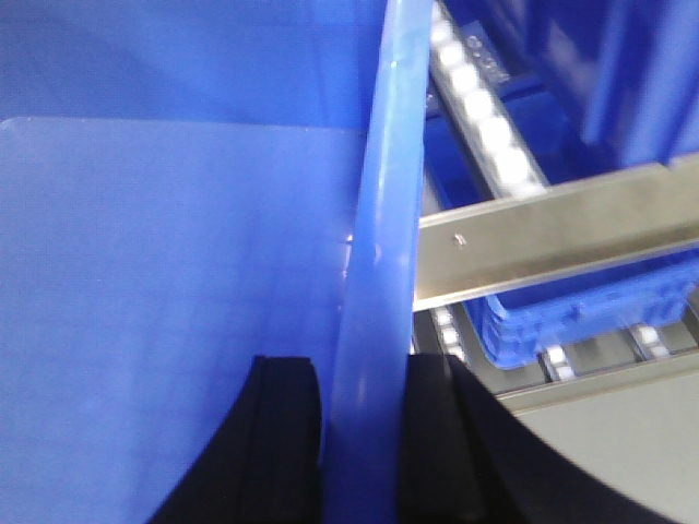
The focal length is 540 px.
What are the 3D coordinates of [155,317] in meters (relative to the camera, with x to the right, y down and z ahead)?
(-0.108, 0.041, 0.305)

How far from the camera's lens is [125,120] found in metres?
0.383

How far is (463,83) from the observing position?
0.476 metres

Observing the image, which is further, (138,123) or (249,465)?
(138,123)

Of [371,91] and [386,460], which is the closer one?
[386,460]

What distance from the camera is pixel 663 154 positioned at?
0.341 m

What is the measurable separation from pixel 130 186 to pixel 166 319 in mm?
100

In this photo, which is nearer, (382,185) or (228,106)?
(382,185)

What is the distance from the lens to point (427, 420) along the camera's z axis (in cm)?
9.0

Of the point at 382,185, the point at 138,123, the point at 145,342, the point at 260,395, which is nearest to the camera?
the point at 260,395

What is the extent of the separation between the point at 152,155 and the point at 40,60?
9.2 cm

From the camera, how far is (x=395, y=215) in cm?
12.9

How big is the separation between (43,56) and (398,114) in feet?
1.000

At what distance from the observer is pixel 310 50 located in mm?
313

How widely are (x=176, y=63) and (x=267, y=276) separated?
146mm

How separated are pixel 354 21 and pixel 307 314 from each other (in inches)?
6.36

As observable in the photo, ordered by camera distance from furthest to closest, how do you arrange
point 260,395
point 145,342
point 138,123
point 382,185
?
point 138,123
point 145,342
point 382,185
point 260,395

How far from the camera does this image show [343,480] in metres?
0.094

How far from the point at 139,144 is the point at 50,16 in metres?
0.088

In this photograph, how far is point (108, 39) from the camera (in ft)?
1.118

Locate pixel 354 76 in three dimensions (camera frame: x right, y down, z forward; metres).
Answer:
(0.004, -0.100, 0.325)

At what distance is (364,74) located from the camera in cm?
32.8

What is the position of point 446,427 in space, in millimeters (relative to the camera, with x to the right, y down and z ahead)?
(16, 30, 88)
